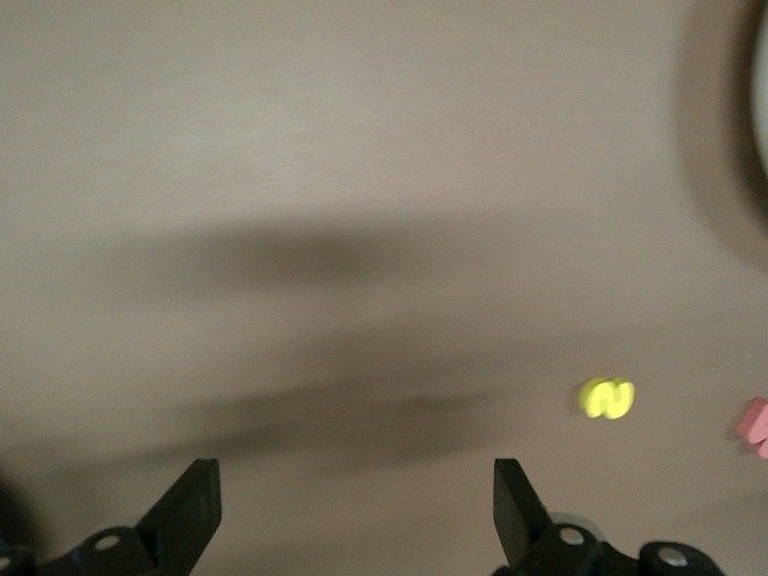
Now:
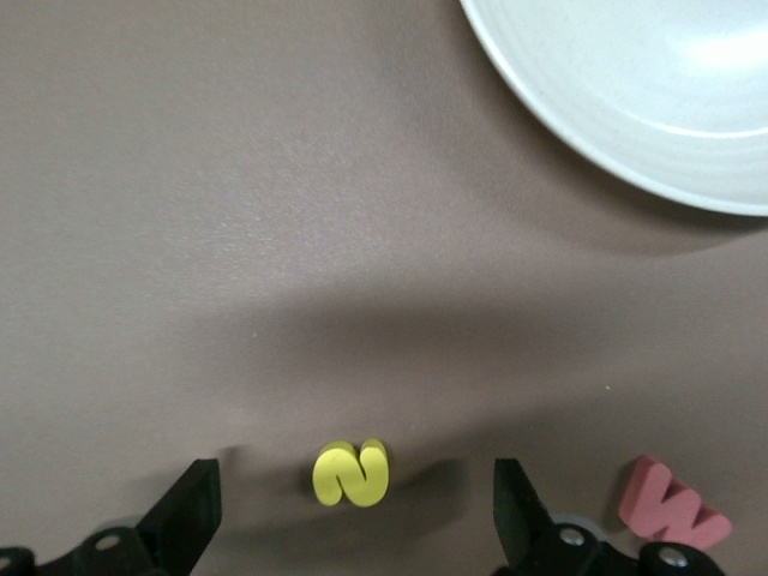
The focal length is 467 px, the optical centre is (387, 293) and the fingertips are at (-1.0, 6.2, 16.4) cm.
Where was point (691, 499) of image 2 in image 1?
out of view
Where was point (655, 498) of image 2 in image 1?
[765, 423]
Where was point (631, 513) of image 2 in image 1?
[749, 431]
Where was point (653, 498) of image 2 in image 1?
[764, 423]
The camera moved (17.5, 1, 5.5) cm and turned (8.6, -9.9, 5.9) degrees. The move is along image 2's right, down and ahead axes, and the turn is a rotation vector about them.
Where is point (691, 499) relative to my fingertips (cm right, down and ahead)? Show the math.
In image 1: out of view, so can't triangulate
Depth: about 15.4 cm
Right of the camera: about 10.2 cm
Down from the camera: about 6.9 cm
Offset = (right, down, depth) - fingertips = (10.2, 6.9, 15.4) - (-1.0, 6.2, 16.4) = (11.2, 0.7, -1.0) cm
If I closed now, would that point be between the fingertips? no
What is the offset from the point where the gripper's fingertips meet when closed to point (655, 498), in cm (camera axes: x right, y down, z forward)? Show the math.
In image 1: (765, 423)
Lens distortion: small
Without the rotation = (765, 423) rotated by (-8.6, 9.9, -5.9) degrees = (970, 481)
Disparity in x = 970 - 655 = 315 px
Pixels from centre = 970 - 387 = 583 px
Depth = (focal length * move right - pixels from centre * move ahead) / disparity = (467 * 17.5 - 583 * 5.5) / 315 = (8172.5 - 3206.5) / 315 = 4966 / 315 = 15.8 cm
Right of the camera = (x - centre x) * depth / focal length = (655 - 387) * 15.8 / 467 = 9.1 cm
Down from the camera = (y - centre y) * depth / focal length = (498 - 293) * 15.8 / 467 = 6.9 cm
Offset = (right, down, depth) - fingertips = (9.1, 6.9, 15.8) - (-1.0, 6.2, 16.4) = (10.1, 0.7, -0.6) cm
If I closed now, would that point be between the fingertips? no
